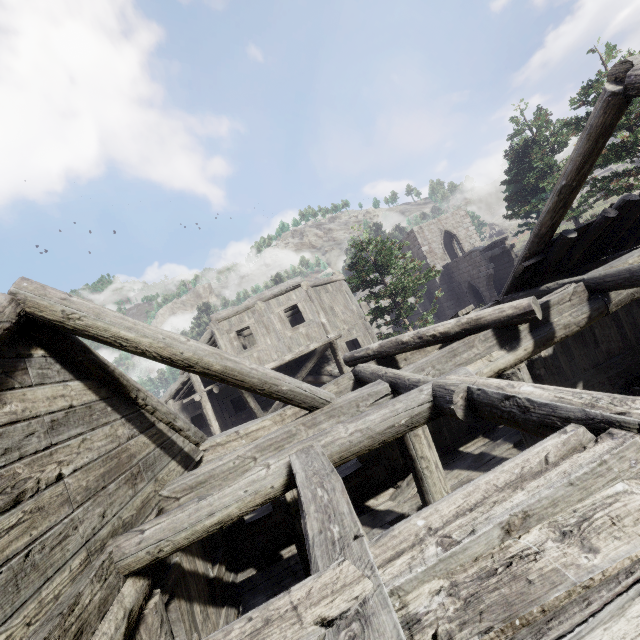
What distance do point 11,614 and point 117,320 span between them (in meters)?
2.78

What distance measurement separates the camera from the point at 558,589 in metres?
1.34

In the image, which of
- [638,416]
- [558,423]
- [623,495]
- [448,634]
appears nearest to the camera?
[448,634]

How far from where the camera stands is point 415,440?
559 cm

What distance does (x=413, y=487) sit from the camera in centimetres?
750

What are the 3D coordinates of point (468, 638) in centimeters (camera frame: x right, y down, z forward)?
(60, 130, 130)

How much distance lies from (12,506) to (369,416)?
355 centimetres

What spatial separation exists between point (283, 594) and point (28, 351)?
392cm

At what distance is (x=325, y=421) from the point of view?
5398 mm

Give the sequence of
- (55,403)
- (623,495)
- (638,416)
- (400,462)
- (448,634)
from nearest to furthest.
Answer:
(448,634) < (623,495) < (638,416) < (55,403) < (400,462)

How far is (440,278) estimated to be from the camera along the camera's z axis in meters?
30.9

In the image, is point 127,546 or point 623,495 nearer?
point 623,495

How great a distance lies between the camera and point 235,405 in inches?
901

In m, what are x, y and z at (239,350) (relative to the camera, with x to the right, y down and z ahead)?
(-3.54, 1.34, 14.09)

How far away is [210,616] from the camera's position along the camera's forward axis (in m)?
5.61

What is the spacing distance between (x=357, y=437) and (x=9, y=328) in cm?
395

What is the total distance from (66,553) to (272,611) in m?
2.62

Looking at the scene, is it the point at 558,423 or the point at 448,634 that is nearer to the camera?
the point at 448,634

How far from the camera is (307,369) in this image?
586 inches

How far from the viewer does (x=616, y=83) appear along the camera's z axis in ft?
16.9

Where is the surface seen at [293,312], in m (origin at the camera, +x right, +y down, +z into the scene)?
(-1.96, -0.55, 23.66)

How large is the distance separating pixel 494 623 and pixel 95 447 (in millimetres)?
4564

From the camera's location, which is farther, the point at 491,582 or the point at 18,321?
the point at 18,321
